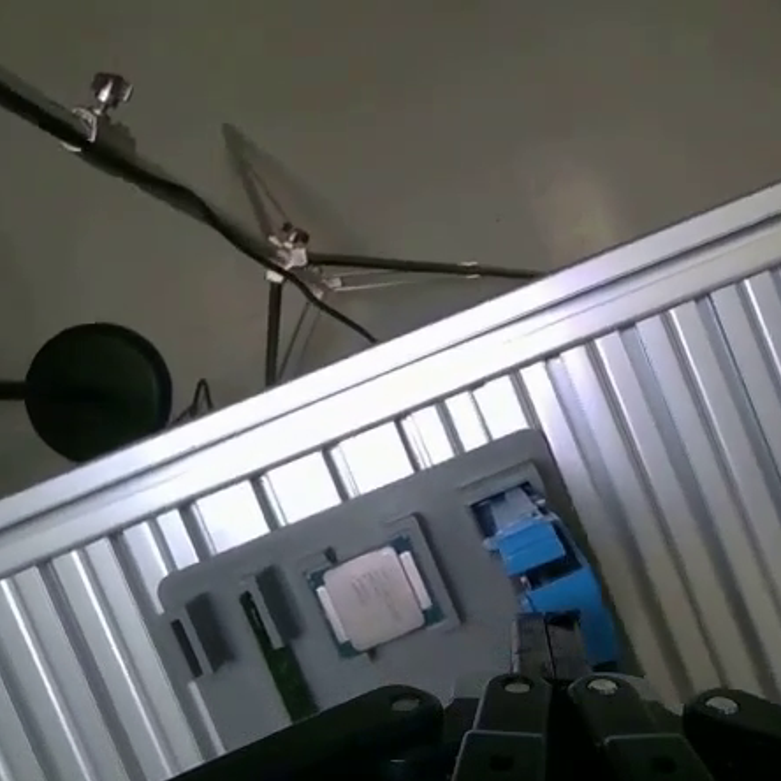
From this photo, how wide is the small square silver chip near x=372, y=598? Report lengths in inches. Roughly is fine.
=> 2
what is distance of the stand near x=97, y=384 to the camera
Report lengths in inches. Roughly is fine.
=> 46
